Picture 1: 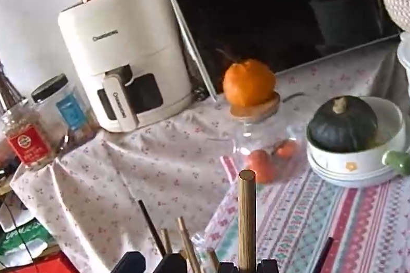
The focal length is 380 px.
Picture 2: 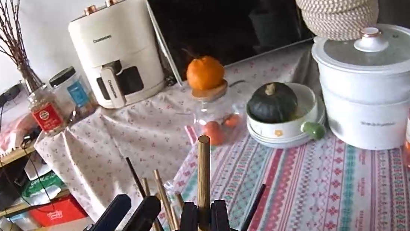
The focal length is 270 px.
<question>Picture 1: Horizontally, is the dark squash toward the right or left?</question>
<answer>right</answer>
